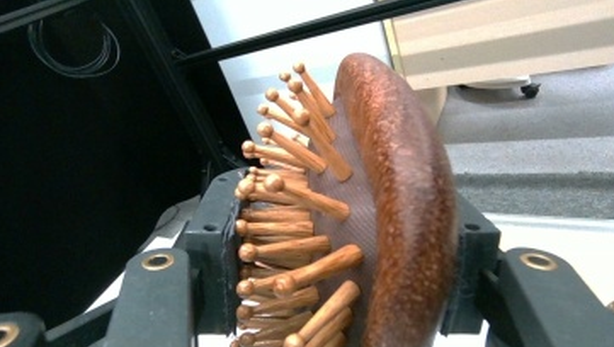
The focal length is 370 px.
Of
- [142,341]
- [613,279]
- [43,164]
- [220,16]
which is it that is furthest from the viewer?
[220,16]

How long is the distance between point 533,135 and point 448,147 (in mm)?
303

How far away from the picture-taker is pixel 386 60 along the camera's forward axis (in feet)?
4.304

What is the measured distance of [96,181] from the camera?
128.5cm

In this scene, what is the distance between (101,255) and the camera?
4.320ft

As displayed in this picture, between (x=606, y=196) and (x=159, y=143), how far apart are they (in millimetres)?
1529

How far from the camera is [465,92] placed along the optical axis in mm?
1857

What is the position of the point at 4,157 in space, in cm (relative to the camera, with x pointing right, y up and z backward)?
(-91.0, 4.9, -106.4)

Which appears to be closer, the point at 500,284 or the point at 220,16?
the point at 500,284

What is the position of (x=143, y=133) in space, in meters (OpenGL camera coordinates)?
(-0.638, 0.156, -1.415)

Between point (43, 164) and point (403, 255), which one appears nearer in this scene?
point (403, 255)

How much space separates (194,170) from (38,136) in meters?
0.613

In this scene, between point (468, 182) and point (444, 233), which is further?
point (468, 182)

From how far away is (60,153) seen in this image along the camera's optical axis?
3.898 feet

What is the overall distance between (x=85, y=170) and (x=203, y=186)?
460 mm

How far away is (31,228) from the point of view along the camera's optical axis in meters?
1.128

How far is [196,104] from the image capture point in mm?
1414

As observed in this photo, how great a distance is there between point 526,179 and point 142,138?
1.398m

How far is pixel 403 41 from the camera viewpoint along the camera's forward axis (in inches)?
49.98

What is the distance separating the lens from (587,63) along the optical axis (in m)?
1.096

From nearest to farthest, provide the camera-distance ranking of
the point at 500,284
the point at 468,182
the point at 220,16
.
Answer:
the point at 500,284, the point at 468,182, the point at 220,16

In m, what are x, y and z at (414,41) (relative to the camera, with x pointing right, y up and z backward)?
(0.359, 0.443, -1.256)

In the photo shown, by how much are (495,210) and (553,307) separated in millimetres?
1284
